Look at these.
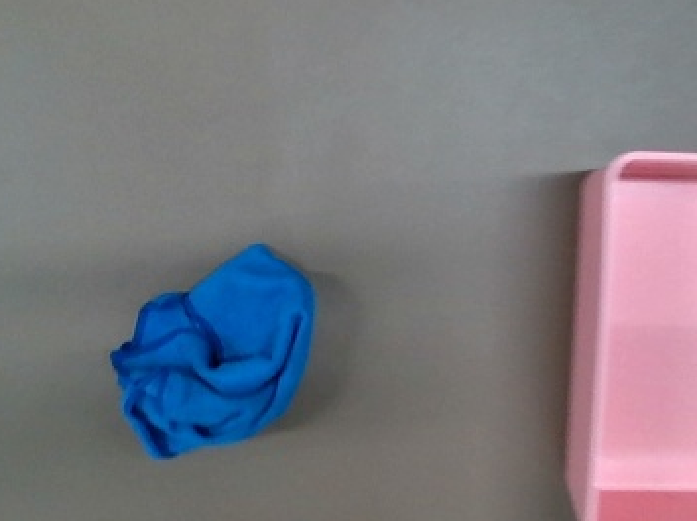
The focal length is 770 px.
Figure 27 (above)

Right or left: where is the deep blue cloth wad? left
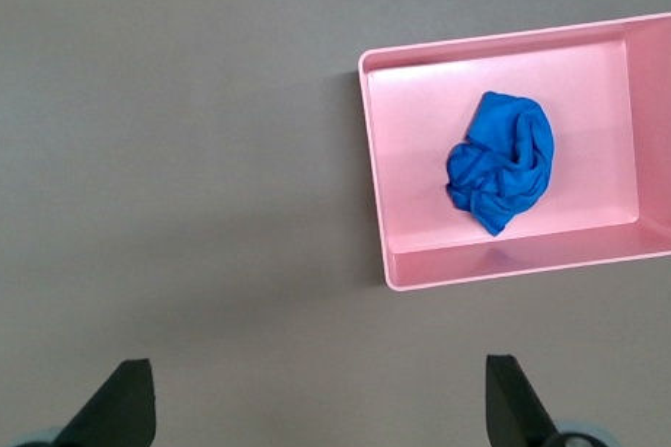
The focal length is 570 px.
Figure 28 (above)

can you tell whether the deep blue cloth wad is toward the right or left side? right
